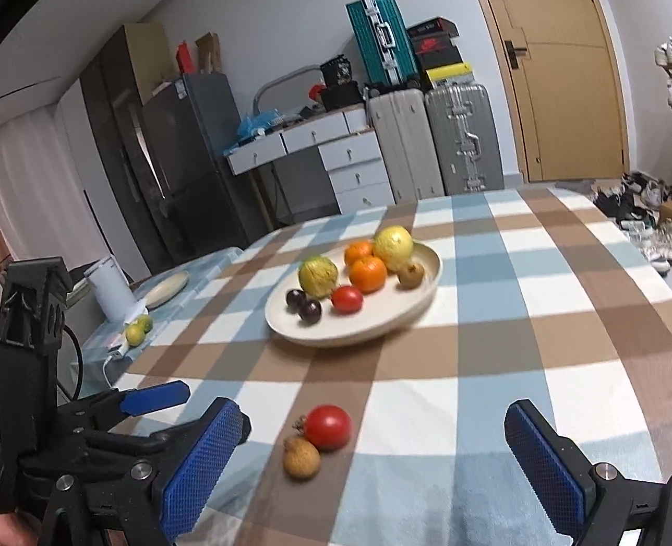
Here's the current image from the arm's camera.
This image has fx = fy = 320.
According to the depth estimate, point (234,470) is 0.7 feet from the camera.
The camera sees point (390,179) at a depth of 5.9 feet.
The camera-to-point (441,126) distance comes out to 5.0 feet.
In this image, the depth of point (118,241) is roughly 9.0 feet.
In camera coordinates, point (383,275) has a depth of 1.1 feet.
